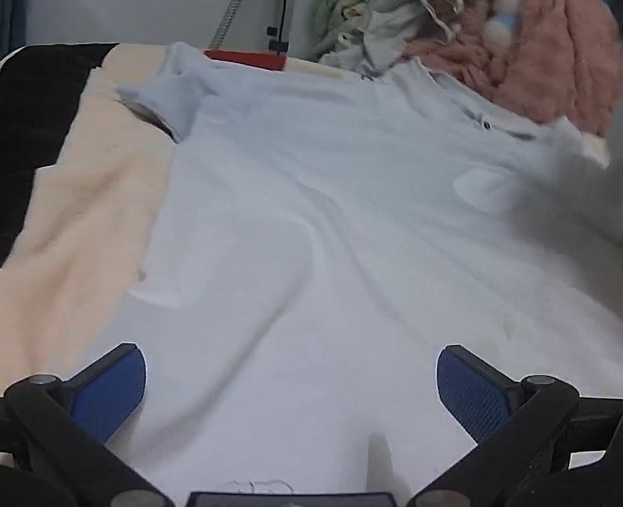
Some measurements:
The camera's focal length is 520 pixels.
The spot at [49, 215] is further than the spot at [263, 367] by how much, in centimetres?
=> That's about 3.6 centimeters.
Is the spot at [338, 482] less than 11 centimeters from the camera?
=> no
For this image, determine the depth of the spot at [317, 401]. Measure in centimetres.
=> Estimated at 23.1 centimeters.
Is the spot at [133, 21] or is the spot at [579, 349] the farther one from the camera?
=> The spot at [133, 21] is further.
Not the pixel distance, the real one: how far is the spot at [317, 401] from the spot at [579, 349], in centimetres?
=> It's about 18.0 centimeters.
